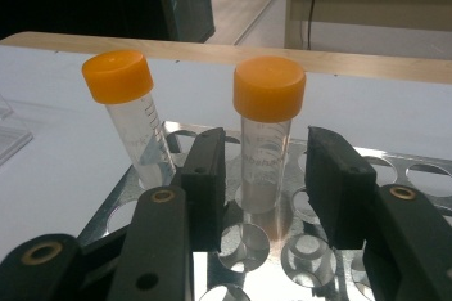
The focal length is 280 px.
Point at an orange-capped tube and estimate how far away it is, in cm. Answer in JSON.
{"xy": [267, 76], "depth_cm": 7.9}
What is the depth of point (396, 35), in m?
1.954
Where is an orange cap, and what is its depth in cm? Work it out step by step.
Location: (114, 71)
Edge pixels: (89, 86), (146, 67)
Size in the image = √((146 - 89)² + (86 - 67)²) = 60 px
Physical size ≈ 1.9 cm
Distance from the camera = focal length · physical size / size in the image = 280 · 1.9 / 60 = 8.9 cm
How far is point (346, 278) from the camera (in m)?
0.089
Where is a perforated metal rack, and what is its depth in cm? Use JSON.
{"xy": [275, 269], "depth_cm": 9.3}
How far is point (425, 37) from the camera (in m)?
1.900
